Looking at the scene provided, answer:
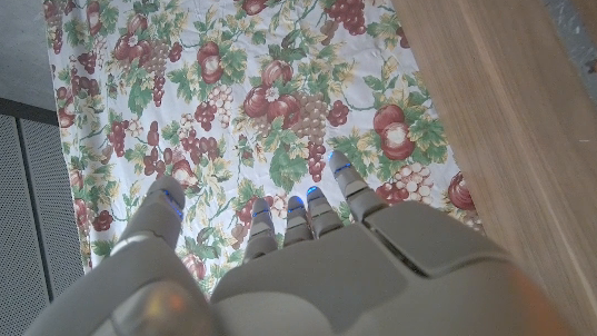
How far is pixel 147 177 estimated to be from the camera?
0.57 meters

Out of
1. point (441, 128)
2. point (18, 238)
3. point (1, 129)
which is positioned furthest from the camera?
point (1, 129)

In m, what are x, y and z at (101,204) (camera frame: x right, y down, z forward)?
(-0.483, 0.082, 0.580)

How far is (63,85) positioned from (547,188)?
3.342 feet

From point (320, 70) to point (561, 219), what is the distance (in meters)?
0.40

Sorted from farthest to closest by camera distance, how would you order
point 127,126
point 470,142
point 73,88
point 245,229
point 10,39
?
point 10,39 → point 73,88 → point 127,126 → point 245,229 → point 470,142

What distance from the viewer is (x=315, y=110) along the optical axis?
1.643 ft

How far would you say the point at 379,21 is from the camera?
1.631ft

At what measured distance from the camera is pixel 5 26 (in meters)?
0.83

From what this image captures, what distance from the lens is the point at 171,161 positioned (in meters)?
0.56

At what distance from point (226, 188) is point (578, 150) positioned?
0.49m

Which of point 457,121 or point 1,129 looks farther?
point 1,129

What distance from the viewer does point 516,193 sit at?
1.029 ft

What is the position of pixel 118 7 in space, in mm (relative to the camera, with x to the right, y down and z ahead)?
(-486, -396, 662)

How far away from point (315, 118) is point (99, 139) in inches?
22.07

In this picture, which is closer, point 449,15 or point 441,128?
point 449,15

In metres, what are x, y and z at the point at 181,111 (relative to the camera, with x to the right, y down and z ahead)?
(-0.272, -0.119, 0.569)

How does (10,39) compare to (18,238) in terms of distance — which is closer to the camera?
(10,39)

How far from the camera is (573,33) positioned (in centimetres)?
19.6

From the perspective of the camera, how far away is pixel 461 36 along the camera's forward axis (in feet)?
1.05

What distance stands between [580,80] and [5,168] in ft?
5.54

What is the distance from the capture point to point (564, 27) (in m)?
0.20

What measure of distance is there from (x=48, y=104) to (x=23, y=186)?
1.426ft
